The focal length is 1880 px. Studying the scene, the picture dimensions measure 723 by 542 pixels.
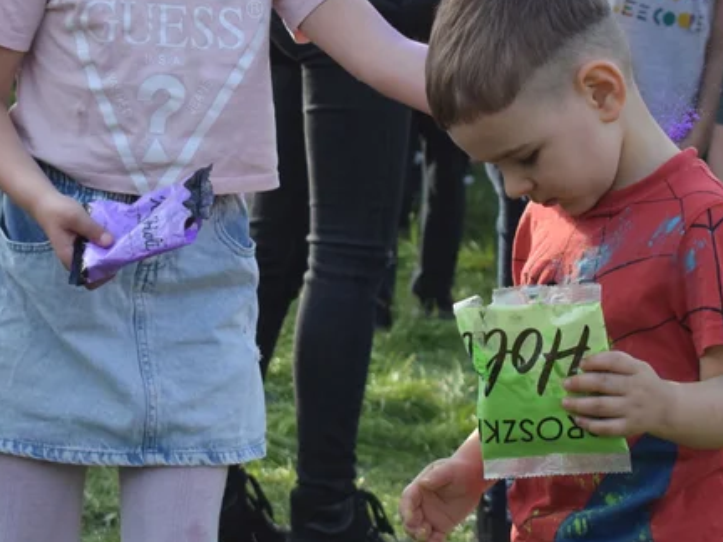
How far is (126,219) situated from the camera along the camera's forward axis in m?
2.35

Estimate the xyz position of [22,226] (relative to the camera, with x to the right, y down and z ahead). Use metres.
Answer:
(-0.46, -0.06, 2.54)

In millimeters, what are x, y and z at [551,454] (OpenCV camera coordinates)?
(219, 210, 2192)

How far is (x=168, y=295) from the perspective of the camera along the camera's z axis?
2534mm

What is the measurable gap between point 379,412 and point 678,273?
317 centimetres

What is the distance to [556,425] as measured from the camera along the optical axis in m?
2.17

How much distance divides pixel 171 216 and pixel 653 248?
1.92 ft

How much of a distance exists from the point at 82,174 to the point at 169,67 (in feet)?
0.61

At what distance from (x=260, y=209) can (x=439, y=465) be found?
164 cm

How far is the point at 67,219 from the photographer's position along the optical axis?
2.36m

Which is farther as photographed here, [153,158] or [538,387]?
[153,158]

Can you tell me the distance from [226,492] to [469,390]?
5.48ft

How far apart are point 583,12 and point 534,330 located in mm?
410

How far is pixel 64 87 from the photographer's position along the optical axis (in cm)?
254

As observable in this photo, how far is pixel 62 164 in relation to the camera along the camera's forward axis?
8.32ft

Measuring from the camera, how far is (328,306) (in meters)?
3.68

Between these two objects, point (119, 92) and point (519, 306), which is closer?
point (519, 306)

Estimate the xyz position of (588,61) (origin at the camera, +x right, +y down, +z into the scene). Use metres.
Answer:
(0.27, -0.25, 2.25)

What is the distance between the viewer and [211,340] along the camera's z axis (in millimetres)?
2557

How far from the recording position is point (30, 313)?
252cm
